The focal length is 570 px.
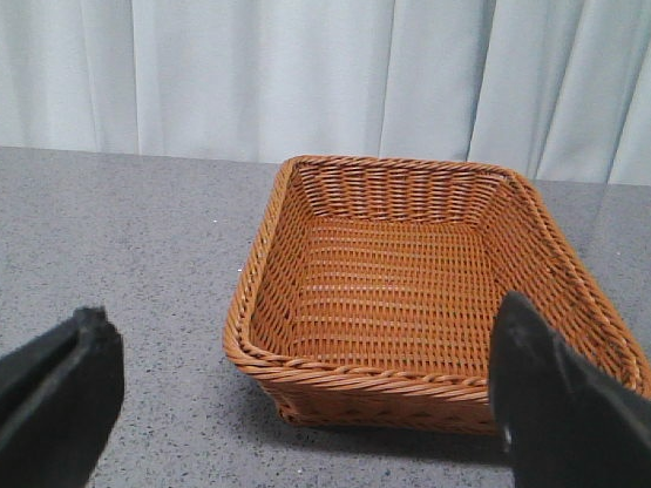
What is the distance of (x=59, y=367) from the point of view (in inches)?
3.21

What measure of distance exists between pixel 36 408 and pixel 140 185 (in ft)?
2.07

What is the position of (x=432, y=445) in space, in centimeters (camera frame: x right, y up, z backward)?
(6.4, -12.1, -35.3)

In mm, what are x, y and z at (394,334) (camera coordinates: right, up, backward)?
(51, -67, -429)

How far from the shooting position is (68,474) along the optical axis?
0.09 metres

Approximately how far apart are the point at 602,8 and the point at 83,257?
0.62m

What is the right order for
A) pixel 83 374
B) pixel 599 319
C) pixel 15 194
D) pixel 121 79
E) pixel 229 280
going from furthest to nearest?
pixel 121 79 → pixel 15 194 → pixel 229 280 → pixel 599 319 → pixel 83 374

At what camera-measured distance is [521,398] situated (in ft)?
0.31

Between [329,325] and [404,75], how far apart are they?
1.253 ft

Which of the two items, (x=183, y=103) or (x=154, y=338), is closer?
(x=154, y=338)

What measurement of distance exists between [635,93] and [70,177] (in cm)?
69.1

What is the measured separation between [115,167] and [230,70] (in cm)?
18.8

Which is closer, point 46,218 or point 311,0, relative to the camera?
point 46,218

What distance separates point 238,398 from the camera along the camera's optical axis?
0.38 metres

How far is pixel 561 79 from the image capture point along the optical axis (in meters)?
0.69

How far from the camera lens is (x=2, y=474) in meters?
0.07

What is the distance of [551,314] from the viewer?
415mm

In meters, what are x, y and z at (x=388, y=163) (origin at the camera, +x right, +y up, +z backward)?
(0.065, 0.083, -0.589)

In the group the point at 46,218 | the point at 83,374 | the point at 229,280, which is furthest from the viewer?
the point at 46,218

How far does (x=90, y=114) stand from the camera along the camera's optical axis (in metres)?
0.73

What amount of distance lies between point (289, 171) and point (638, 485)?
0.50m

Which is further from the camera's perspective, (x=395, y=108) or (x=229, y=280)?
(x=395, y=108)

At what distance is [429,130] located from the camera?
731 mm
